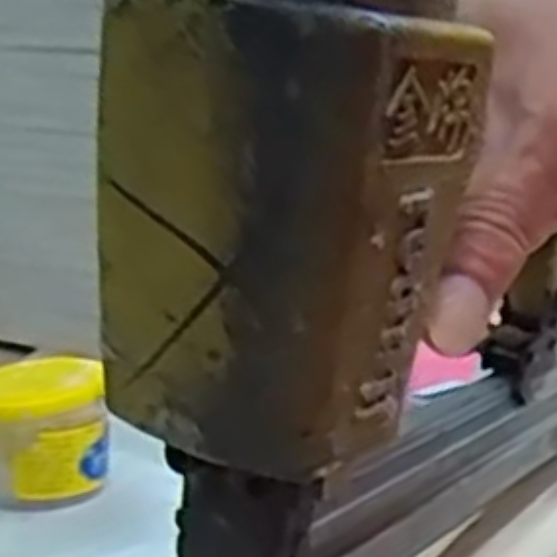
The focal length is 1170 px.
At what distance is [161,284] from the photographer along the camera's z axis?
0.714ft

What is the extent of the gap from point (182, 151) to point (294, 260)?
0.092ft

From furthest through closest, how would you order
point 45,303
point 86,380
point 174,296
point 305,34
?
point 45,303
point 86,380
point 174,296
point 305,34

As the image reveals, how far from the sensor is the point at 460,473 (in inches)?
12.64

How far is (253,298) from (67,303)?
2.536ft

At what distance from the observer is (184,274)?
214 millimetres

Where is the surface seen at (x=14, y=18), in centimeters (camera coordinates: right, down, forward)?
(-20.4, -20.2, 94.7)

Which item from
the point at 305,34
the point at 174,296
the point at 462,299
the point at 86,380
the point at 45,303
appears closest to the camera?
the point at 305,34

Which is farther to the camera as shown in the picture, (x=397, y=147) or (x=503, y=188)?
(x=503, y=188)

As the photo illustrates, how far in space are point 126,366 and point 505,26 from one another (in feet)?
0.364

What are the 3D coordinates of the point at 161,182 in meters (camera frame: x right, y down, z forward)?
(-0.021, -0.017, 0.214)

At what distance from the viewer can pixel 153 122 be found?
214 mm

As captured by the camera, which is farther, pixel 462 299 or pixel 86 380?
pixel 86 380

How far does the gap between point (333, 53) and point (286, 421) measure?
6.6cm

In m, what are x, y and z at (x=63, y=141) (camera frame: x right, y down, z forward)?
(-0.165, -0.105, 0.934)

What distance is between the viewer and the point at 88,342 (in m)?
0.963

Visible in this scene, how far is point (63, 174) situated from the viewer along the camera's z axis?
936 millimetres

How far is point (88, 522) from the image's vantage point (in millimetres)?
651

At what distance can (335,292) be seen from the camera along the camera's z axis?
20.4 centimetres

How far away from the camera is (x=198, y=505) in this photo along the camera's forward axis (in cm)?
25.1

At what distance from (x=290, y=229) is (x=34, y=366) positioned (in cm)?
50.7

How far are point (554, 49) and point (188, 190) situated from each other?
0.322 ft

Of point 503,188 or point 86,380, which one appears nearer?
point 503,188
